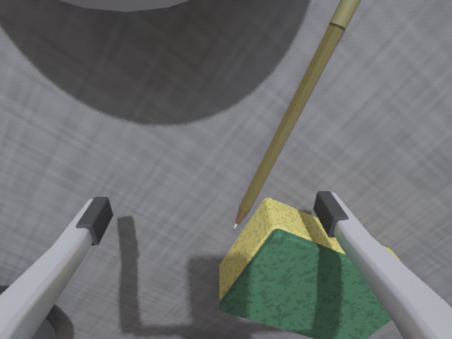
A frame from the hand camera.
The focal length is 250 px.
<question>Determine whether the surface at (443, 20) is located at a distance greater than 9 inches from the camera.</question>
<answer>no</answer>
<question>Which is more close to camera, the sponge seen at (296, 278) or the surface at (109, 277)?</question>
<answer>the sponge seen at (296, 278)</answer>
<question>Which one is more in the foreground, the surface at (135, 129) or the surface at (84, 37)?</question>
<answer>the surface at (84, 37)</answer>
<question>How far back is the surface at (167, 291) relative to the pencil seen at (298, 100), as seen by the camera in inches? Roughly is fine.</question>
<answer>3 inches</answer>
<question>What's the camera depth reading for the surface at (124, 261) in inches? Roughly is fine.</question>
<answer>7 inches</answer>
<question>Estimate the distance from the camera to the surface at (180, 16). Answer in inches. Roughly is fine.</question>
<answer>4 inches</answer>
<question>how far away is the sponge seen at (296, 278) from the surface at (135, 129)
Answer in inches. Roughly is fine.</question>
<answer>5 inches</answer>
